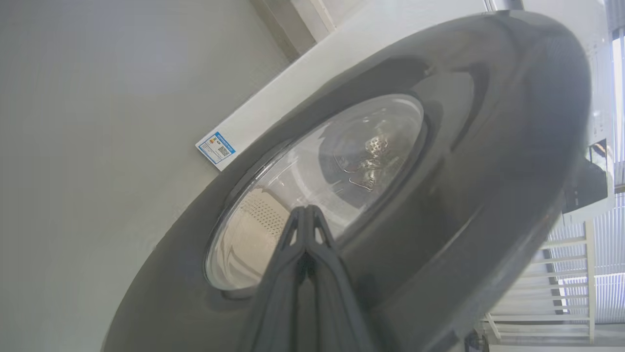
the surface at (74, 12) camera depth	0.53 meters
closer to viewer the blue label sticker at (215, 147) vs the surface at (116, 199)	the surface at (116, 199)
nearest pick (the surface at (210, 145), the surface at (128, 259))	the surface at (128, 259)
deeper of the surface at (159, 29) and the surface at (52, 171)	the surface at (159, 29)
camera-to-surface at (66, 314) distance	0.37 meters
